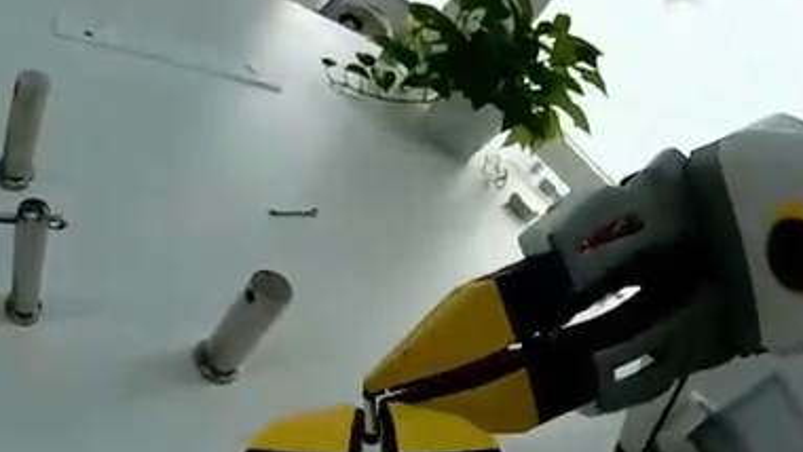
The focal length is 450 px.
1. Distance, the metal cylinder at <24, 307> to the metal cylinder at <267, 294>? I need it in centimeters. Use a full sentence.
The metal cylinder at <24, 307> and the metal cylinder at <267, 294> are 11 centimeters apart.
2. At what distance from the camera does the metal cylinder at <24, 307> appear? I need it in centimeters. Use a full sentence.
The metal cylinder at <24, 307> appears at a camera distance of 15 centimeters.
